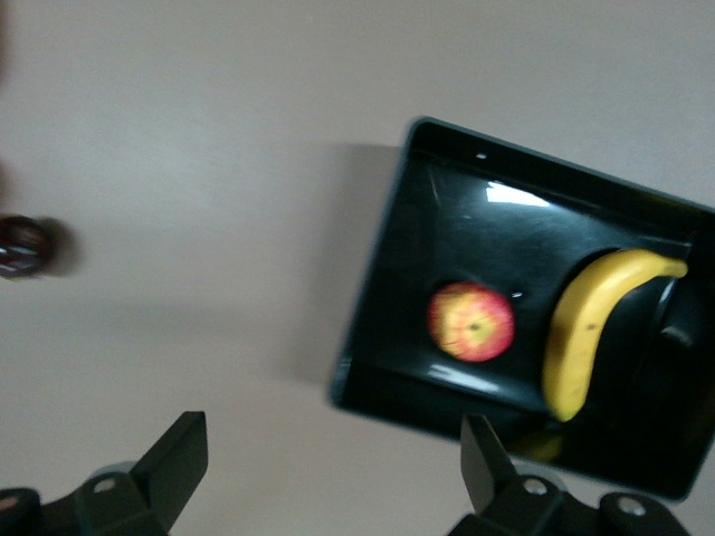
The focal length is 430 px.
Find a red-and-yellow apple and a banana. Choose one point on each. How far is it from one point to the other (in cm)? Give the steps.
Red-and-yellow apple: at (470, 317), depth ~ 37.6 cm
Banana: at (587, 302), depth ~ 40.2 cm
Gap across the image ~ 11.6 cm
Depth gap = 40.2 - 37.6 = 2.6 cm
Distance = sqrt(gap across the image**2 + depth gap**2) = sqrt(11.6**2 + 2.6**2) = 11.9 cm
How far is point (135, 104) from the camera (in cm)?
41.2
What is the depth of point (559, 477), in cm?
48.1
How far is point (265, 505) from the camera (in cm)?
48.8
